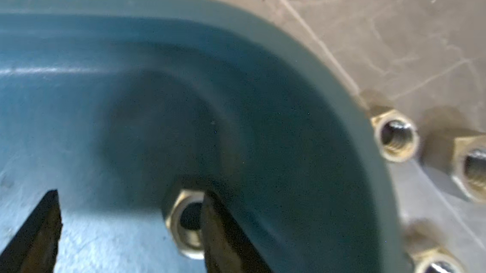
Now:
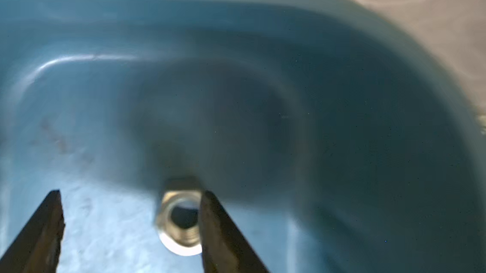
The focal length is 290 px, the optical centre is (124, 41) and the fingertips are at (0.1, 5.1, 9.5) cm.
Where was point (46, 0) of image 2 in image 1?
out of view
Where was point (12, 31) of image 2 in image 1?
out of view
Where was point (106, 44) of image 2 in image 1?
[23, 57]
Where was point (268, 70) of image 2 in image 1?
[195, 78]
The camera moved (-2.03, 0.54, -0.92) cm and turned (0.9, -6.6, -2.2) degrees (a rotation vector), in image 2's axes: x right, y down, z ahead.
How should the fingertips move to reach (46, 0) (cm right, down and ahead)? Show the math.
Same point in image 1: out of view, so can't triangulate
Depth ≈ 8.1 cm
Right of the camera = (x − centre x) × depth ÷ focal length = (46 − 124) × 8.1 ÷ 290 = -2.2 cm
Down from the camera = (y − centre y) × depth ÷ focal length = (0 − 41) × 8.1 ÷ 290 = -1.1 cm
From the fingertips = (right, down, depth) − fingertips = (-2.2, -1.1, 8.1) − (0.1, 5.1, 9.5) = (-2.3, -6.2, -1.4) cm
Is that point where the fingertips would close? no
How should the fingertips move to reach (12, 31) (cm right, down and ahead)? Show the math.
Same point in image 1: out of view, so can't triangulate
Depth ≈ 11.0 cm
Right of the camera = (x − centre x) × depth ÷ focal length = (12 − 124) × 11.0 ÷ 290 = -4.2 cm
Down from the camera = (y − centre y) × depth ÷ focal length = (31 − 41) × 11.0 ÷ 290 = -0.4 cm
From the fingertips = (right, down, depth) − fingertips = (-4.2, -0.4, 11.0) − (0.1, 5.1, 9.5) = (-4.3, -5.5, 1.5) cm
Is that point where the fingertips would close? no
